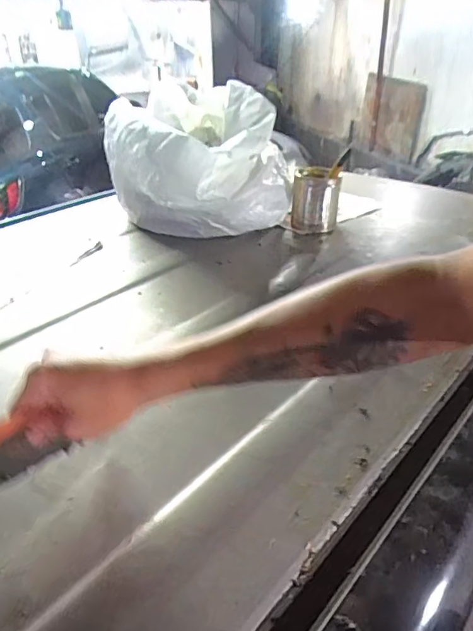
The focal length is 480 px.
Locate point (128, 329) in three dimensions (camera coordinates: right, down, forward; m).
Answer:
(-0.152, 0.020, 0.677)

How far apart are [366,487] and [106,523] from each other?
0.250 meters

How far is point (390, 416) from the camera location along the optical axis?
0.568 meters

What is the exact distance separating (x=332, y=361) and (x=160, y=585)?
227mm

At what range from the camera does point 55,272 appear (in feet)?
2.683

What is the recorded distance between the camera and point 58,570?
396 millimetres

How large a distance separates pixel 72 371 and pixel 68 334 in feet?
0.996

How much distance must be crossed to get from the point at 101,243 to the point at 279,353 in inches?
26.03

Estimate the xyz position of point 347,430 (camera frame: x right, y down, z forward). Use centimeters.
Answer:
(12.4, 12.7, 53.7)

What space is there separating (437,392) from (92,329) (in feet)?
1.520

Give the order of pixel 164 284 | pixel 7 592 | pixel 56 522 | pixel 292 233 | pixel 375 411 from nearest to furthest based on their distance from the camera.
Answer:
pixel 7 592 < pixel 56 522 < pixel 375 411 < pixel 164 284 < pixel 292 233

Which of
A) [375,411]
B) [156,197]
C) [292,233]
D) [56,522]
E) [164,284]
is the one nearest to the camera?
[56,522]

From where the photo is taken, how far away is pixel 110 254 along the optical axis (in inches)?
35.06

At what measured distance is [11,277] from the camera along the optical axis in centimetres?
79.5

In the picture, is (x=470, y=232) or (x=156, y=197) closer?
(x=156, y=197)

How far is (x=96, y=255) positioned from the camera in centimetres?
88.7

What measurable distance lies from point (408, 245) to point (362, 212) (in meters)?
0.191

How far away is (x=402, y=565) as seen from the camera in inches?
16.35

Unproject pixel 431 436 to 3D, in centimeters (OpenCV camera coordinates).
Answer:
(22.4, 14.0, 55.5)

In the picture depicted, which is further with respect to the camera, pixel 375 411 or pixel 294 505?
pixel 375 411

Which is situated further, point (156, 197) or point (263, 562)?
point (156, 197)

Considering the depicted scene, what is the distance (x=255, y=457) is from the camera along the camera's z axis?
1.608 ft

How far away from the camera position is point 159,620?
1.212 feet
